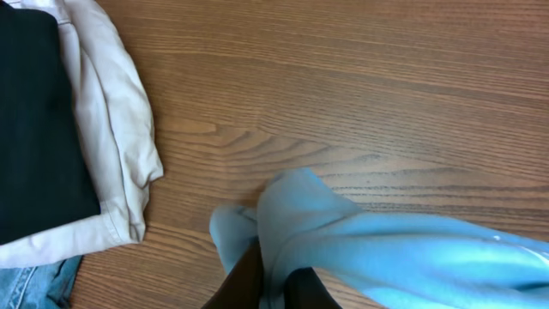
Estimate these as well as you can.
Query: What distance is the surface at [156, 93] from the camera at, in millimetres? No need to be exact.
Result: 339 millimetres
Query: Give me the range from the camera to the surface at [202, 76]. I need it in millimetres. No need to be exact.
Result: 340 millimetres
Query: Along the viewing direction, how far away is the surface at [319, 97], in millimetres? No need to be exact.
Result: 324 millimetres
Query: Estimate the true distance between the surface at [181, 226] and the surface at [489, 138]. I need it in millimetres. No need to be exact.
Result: 350 millimetres
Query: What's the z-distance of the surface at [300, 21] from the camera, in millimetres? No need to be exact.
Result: 345 millimetres
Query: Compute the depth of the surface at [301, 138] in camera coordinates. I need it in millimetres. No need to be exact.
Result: 316 millimetres
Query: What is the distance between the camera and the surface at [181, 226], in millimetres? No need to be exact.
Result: 306 millimetres
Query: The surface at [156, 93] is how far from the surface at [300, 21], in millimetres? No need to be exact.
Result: 199 millimetres
